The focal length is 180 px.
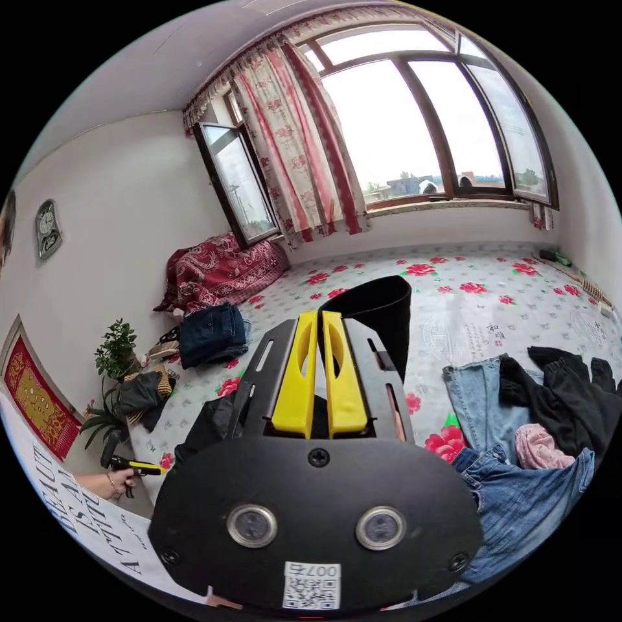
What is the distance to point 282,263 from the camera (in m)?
1.820

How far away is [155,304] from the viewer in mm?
1264

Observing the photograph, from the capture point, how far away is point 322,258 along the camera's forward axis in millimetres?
1694

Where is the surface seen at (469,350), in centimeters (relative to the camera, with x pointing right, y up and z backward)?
(50.0, -10.2, -45.0)

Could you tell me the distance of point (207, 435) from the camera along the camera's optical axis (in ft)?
1.488

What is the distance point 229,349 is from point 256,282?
89.3 cm

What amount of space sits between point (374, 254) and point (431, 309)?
881mm

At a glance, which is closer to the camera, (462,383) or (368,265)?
(462,383)

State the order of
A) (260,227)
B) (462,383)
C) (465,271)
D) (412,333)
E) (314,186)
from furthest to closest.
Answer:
(260,227) → (314,186) → (465,271) → (412,333) → (462,383)

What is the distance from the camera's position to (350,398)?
0.066 metres

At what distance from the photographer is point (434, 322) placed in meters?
0.611

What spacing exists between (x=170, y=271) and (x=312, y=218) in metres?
1.351

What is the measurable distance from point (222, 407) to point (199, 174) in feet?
7.480

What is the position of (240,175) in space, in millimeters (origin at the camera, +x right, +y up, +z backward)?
(-762, 1490, -1479)

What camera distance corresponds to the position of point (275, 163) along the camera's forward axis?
1192mm

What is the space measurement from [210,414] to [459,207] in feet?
6.111

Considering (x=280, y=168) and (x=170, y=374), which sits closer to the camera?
(x=170, y=374)

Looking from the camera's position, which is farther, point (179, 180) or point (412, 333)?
point (179, 180)

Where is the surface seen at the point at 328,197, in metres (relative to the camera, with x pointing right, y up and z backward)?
(0.128, 0.959, -1.277)

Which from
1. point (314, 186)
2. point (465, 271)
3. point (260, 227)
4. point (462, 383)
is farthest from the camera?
point (260, 227)

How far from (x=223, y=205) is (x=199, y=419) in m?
1.599

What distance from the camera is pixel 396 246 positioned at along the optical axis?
133.7 cm

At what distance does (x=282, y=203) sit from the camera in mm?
1396
